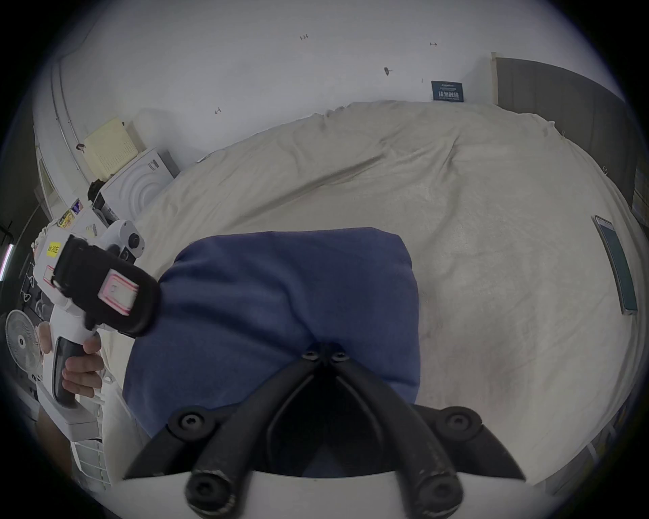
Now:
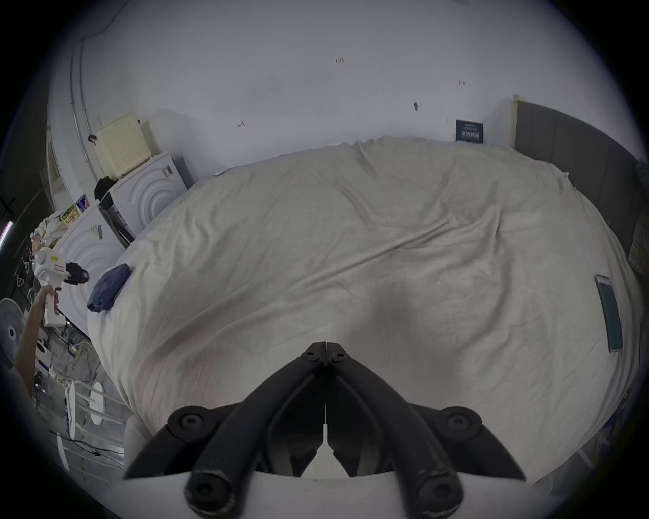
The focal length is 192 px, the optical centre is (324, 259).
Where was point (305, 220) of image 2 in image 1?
[250, 180]
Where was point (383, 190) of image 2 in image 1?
[329, 142]
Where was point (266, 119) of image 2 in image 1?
[240, 102]
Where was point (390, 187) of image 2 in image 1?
[337, 139]
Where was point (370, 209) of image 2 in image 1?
[309, 159]
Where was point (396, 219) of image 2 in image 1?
[329, 163]
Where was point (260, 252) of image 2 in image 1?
[208, 213]
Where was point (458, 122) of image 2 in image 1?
[434, 82]
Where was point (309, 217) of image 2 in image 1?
[254, 176]
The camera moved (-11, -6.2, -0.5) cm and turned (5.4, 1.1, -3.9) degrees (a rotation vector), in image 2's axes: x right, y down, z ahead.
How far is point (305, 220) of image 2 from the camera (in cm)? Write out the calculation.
Same point in image 1: (250, 180)
Lens distortion: too large to triangulate
Estimated depth ≈ 36.8 cm
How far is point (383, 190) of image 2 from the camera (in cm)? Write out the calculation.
Same point in image 1: (329, 142)
Lens distortion: too large to triangulate
Estimated depth ≈ 39.0 cm
